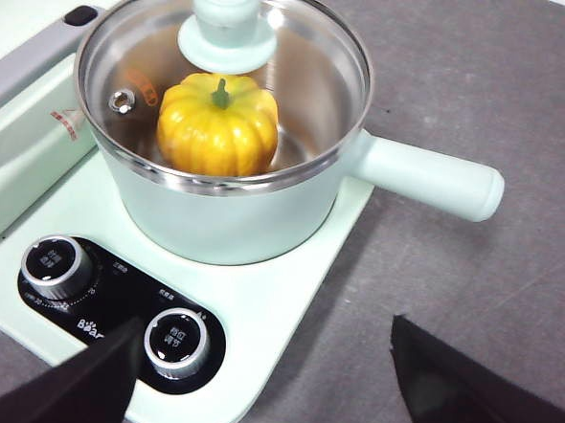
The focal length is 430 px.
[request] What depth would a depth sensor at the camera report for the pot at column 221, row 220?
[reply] 22.6 cm
